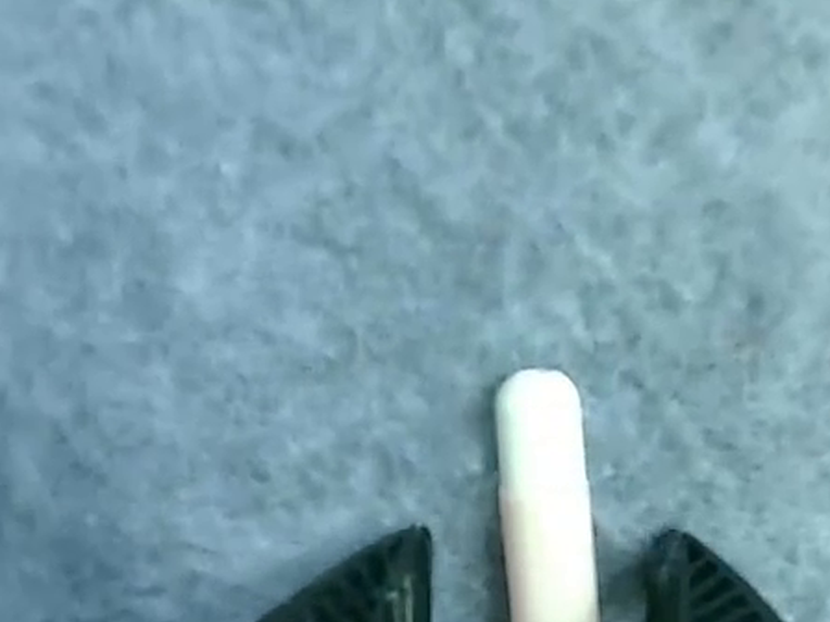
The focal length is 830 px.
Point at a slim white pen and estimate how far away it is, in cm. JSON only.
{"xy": [540, 415], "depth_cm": 11.6}
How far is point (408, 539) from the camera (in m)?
0.116
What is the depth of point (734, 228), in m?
0.122
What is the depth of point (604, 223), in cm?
12.2
